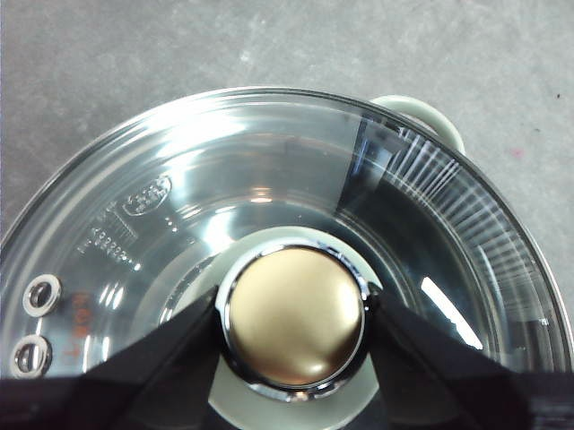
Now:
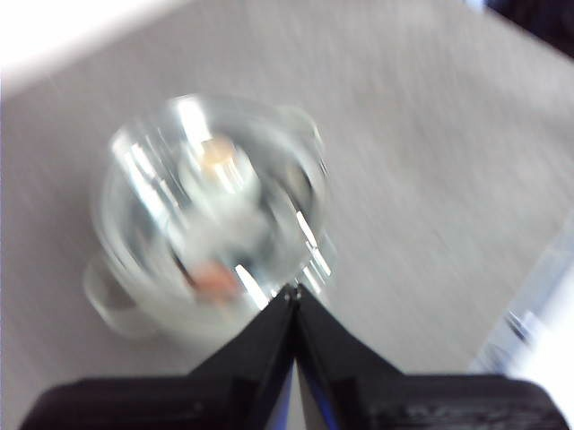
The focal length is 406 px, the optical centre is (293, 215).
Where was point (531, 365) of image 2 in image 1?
out of view
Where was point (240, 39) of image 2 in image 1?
out of view
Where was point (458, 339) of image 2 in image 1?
out of view
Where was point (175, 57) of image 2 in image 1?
out of view
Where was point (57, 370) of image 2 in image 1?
out of view
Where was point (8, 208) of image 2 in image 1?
out of view
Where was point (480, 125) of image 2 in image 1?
out of view
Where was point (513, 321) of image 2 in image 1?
out of view
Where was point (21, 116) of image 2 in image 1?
out of view
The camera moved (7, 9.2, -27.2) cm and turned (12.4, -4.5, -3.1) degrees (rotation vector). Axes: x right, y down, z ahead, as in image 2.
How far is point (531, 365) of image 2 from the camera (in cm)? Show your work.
Match in image 1: out of view, so can't triangulate
Depth ≈ 49.5 cm
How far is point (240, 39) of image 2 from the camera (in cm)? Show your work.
Match in image 1: out of view, so can't triangulate
Depth ≈ 78.8 cm
